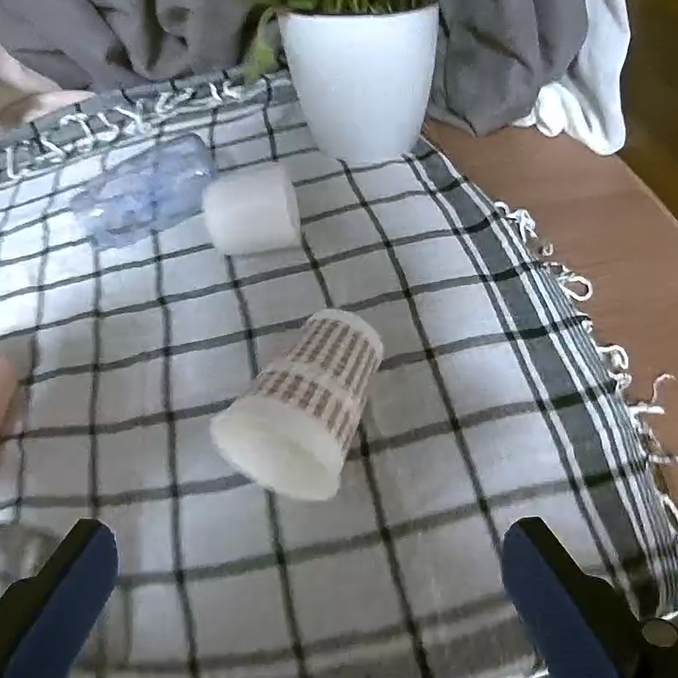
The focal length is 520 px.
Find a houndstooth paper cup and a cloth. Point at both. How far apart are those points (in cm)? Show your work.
Houndstooth paper cup: pixel (288, 434), depth ≈ 24.5 cm
Cloth: pixel (255, 610), depth ≈ 26.0 cm
Difference in the image plane ≈ 10.0 cm
Depth difference = 26.0 - 24.5 = 1.5 cm
Distance = sqrt(difference in the image plane^2 + depth difference^2) = sqrt(10.0^2 + 1.5^2) = 10.1 cm
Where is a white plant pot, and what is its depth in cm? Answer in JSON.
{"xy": [359, 70], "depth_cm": 37.1}
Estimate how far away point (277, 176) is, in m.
0.356
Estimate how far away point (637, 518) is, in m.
0.257
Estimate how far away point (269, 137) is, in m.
0.505
